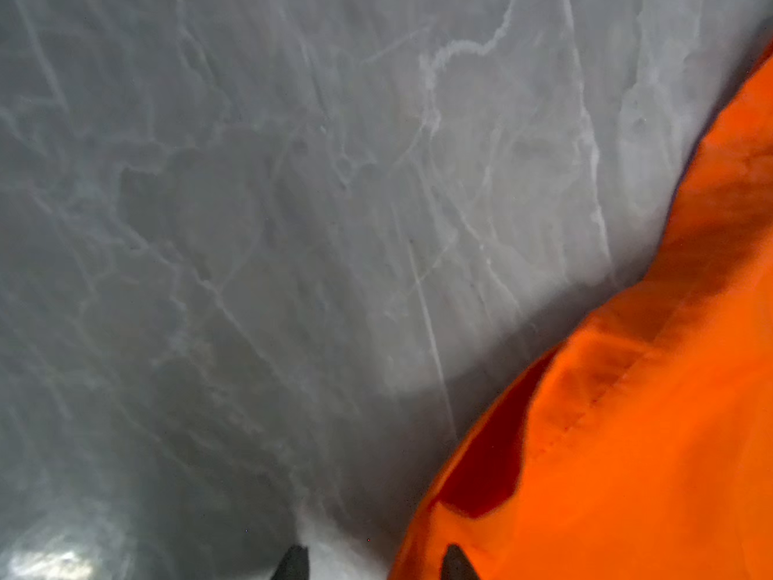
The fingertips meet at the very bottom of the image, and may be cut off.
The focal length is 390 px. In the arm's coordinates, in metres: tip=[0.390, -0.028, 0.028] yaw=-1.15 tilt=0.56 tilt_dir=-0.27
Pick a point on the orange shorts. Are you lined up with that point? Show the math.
Orange shorts: at (688, 416)
Spot straight below the gripper: (355, 543)
Offset right in the image: about 0.127 m
Offset up in the image: about 0.023 m
Image right, in the arm's axes = (cos(yaw), sin(yaw)) = (cos(-1.15), sin(-1.15)) = (0.408, -0.913)
Image up, in the arm's axes = (-sin(yaw), cos(yaw)) = (0.913, 0.408)
Move = offset right * image right + offset up * image up = 0.127 * (0.408, -0.913) + 0.023 * (0.913, 0.408) = (0.073, -0.107) m
Goal = tip + move = (0.390, -0.028) + (0.073, -0.107) = (0.463, -0.135) m
Length of the move = sqrt(0.073^2 + (-0.107)^2) = 0.130 m
Lined up (within 0.02 m)? 0.130 >= 0.02, so no
